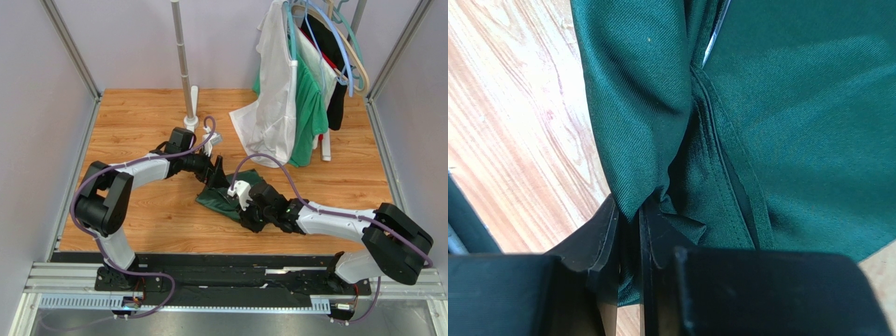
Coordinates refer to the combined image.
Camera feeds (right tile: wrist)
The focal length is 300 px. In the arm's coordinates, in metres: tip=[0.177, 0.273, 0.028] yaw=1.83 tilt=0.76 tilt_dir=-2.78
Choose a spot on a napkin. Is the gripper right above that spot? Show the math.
Napkin: pixel (810, 126)
Spot straight below the gripper: (631, 194)
Offset right in the image ≈ 0.089 m
Offset up in the image ≈ 0.035 m
Image right, in the arm's axes = (cos(yaw), sin(yaw)) = (cos(1.83), sin(1.83)) = (-0.256, 0.967)
Image up, in the arm's axes = (-sin(yaw), cos(yaw)) = (-0.967, -0.256)
Move = offset right · image right + offset up · image up = 0.089 · (-0.256, 0.967) + 0.035 · (-0.967, -0.256) = (-0.057, 0.077) m
Goal = tip + move = (0.177, 0.273) + (-0.057, 0.077) = (0.120, 0.350) m
Distance to move = √((-0.057)² + 0.077²) = 0.096 m
Lined up (within 0.02 m)? 0.096 ≥ 0.02, so no
